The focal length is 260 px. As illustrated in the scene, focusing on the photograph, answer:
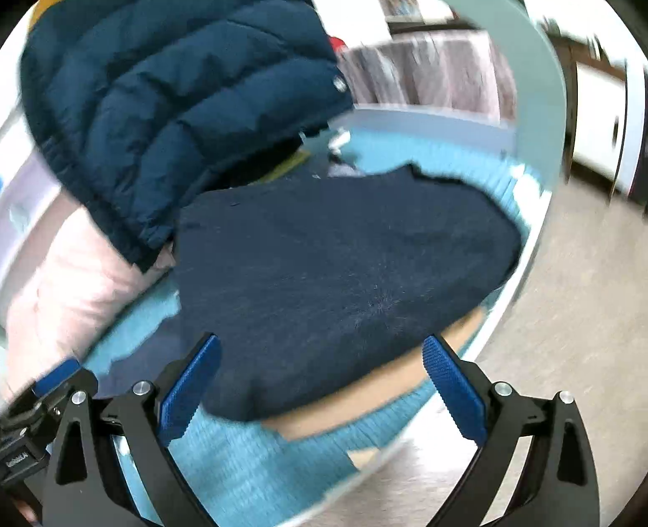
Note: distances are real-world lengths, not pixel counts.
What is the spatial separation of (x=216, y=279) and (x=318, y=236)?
0.356 ft

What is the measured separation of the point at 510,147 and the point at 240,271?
0.508m

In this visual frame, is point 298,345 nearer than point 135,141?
Yes

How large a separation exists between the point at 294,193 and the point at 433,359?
0.251m

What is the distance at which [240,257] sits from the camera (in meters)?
0.245

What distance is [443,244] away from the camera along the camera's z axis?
0.228 metres

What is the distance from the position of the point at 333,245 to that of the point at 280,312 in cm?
8.3

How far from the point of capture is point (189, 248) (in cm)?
26.0

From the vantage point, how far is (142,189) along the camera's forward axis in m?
0.339

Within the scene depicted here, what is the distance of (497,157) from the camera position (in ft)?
1.305

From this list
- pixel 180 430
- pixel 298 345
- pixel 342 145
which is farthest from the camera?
pixel 342 145

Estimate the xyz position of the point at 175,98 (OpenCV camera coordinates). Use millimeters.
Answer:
(-254, -284, 318)

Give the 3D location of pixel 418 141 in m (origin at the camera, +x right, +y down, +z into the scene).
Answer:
(0.234, -0.299, 0.552)

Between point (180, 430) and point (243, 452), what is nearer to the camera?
point (180, 430)

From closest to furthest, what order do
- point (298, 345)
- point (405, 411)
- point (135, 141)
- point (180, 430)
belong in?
point (180, 430)
point (298, 345)
point (405, 411)
point (135, 141)

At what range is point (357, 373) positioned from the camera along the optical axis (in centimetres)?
19.6

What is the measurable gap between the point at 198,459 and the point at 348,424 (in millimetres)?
218

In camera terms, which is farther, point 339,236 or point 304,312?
point 339,236

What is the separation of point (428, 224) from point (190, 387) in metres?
0.242

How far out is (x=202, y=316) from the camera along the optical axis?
0.204 m

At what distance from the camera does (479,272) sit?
0.221 metres

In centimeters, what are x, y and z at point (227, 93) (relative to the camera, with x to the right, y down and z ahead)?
(-17.0, -30.2, 35.8)

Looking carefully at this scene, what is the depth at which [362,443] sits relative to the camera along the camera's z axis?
0.742 ft
